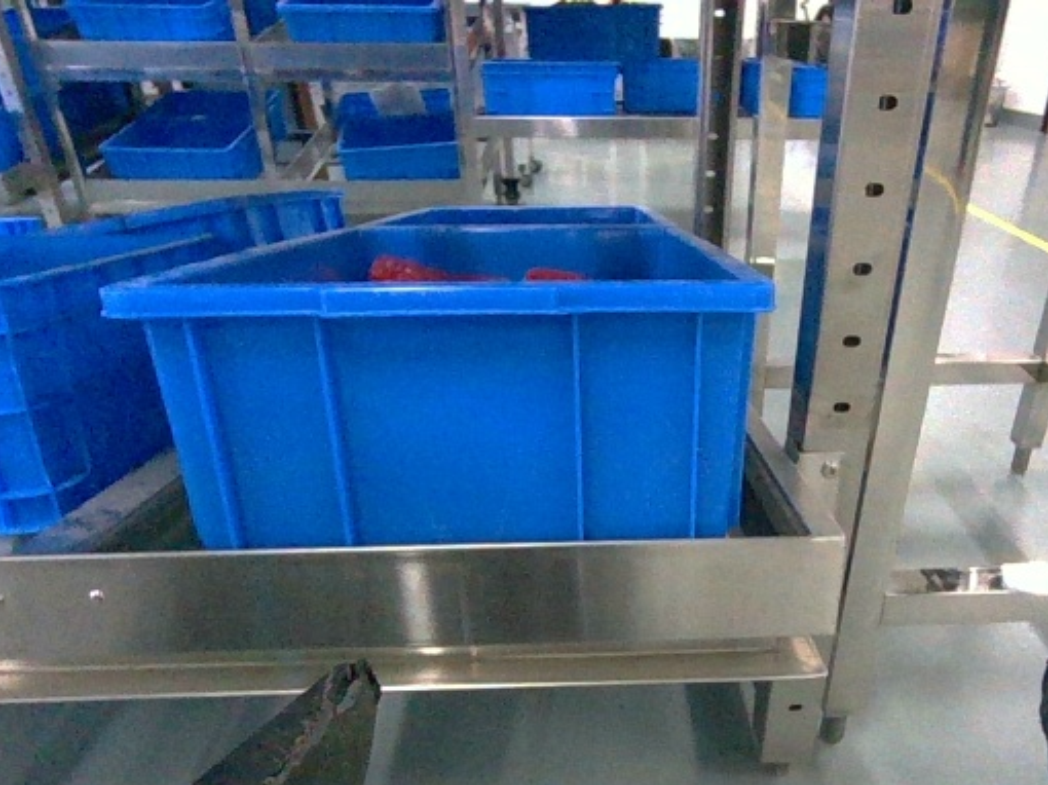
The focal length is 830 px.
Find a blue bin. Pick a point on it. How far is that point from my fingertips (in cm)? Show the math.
Where the fingertips would meet: pixel (703, 697), depth: about 10.1 cm
Blue bin: pixel (350, 409), depth: about 46.0 cm
Forward = object depth - fingertip depth = 46.0 - 10.1 = 35.9 cm
Right of the fingertips: about -16.5 cm
Down from the fingertips: about -7.9 cm
Total distance = sqrt(forward^2 + right^2 + down^2) = sqrt(35.9^2 + (-16.5)^2 + (-7.9)^2) = 40.3 cm
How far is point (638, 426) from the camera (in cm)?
47.5
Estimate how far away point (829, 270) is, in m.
0.553
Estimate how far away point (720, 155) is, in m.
1.084
